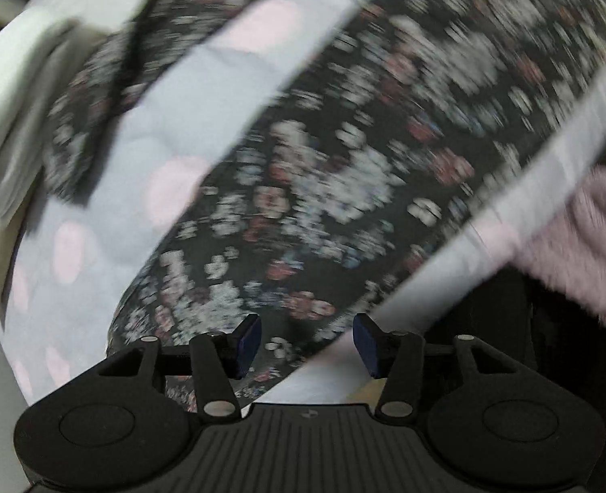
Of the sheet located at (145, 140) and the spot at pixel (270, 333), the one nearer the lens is the spot at pixel (270, 333).
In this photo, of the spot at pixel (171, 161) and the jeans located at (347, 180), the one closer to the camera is the jeans located at (347, 180).
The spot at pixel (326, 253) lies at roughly 0.211 m from the camera.
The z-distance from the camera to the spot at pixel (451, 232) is 0.192 m.
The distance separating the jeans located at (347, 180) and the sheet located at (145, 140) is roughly 0.197 m.
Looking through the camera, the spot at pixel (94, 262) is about 0.263 m away.
